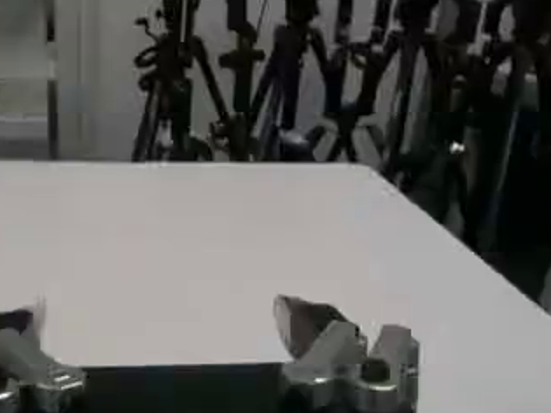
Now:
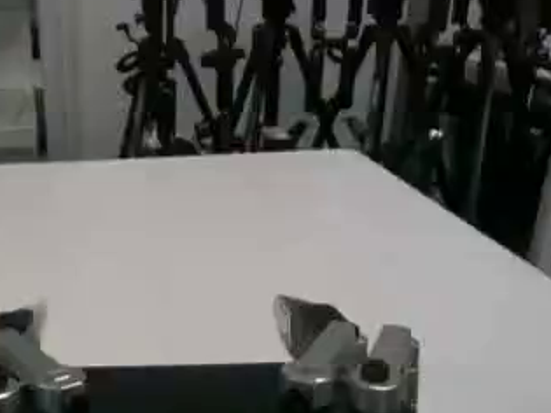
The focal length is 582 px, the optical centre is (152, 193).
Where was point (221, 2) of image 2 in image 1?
[243, 2]
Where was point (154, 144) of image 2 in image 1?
[168, 142]
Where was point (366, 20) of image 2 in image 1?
[392, 26]
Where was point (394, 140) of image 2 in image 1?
[414, 151]
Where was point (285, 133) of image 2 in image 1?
[303, 138]
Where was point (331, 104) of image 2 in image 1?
[351, 110]
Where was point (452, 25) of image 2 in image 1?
[482, 35]
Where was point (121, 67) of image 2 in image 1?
[138, 63]
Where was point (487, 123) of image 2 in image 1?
[512, 139]
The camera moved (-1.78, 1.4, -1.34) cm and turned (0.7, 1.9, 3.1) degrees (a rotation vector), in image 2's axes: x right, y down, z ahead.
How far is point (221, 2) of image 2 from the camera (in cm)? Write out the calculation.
In image 1: (243, 2)
Lens distortion: small
With the camera's turn undone = (243, 2) rotated by (-0.7, -1.9, -3.1) degrees = (213, 7)
Shift in x = 213 - 221 = -8 px, too small to triangulate
Depth by eye: about 122.5 cm
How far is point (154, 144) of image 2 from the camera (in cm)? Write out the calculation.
In image 1: (168, 142)
Lens distortion: small
With the camera's turn undone = (168, 142) rotated by (-0.7, -1.9, -3.1) degrees = (146, 149)
Shift in x = 146 - 154 = -8 px, too small to triangulate
Depth by eye: about 122.9 cm
